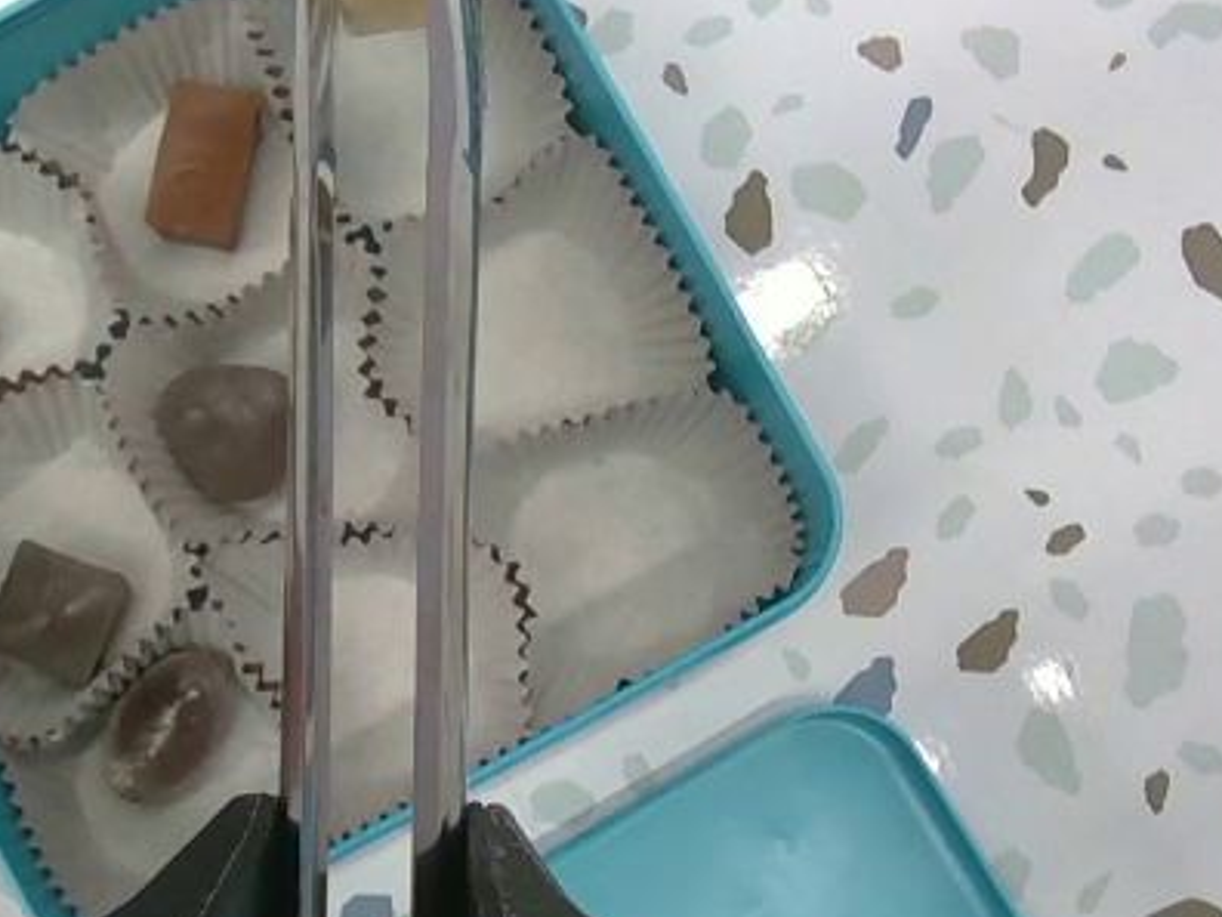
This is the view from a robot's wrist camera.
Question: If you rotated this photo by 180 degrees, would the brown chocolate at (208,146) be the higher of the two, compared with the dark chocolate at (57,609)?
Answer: no

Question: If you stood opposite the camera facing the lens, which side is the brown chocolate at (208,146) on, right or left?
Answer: right

